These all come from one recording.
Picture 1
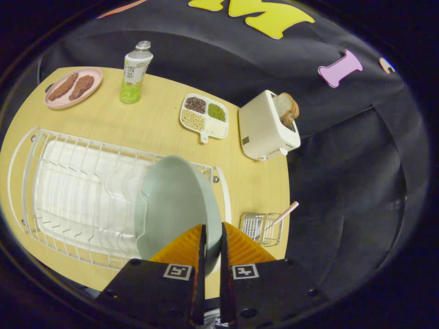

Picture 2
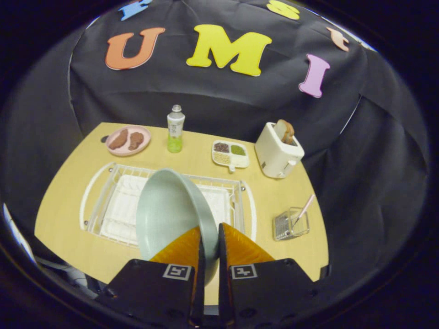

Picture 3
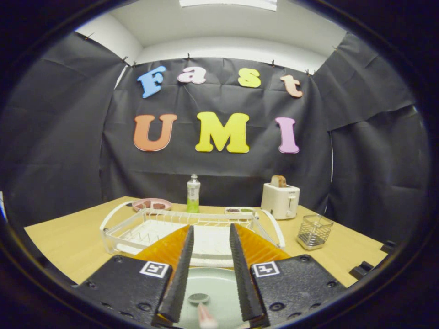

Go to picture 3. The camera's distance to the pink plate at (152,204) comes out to 705 millimetres.
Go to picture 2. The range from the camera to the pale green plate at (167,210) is 214 millimetres.
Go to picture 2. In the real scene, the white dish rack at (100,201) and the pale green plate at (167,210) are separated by 271 millimetres, point to point.
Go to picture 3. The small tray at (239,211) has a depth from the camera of 692 millimetres.
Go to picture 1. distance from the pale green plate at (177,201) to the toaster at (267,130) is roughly 324 millimetres
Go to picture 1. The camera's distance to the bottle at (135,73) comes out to 225 millimetres.
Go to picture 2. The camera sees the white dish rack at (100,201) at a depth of 301 millimetres.
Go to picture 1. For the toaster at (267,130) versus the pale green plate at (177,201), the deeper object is the toaster.
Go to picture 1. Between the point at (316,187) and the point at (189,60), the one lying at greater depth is the point at (316,187).
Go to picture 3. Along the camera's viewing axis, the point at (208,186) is 906 millimetres out.
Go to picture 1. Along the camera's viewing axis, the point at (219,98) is 614 millimetres out.
